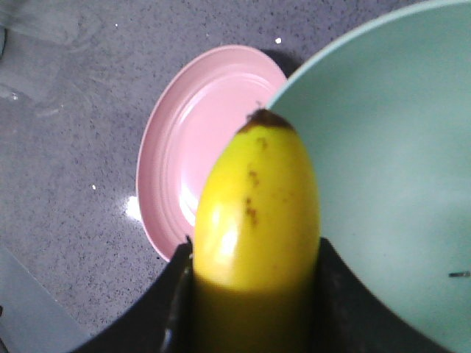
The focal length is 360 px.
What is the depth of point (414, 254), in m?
0.212
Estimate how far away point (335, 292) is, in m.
0.079
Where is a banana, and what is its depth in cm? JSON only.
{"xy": [255, 251], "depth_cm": 8.2}
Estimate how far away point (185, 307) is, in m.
0.078
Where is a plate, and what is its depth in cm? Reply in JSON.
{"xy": [204, 104], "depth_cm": 36.3}
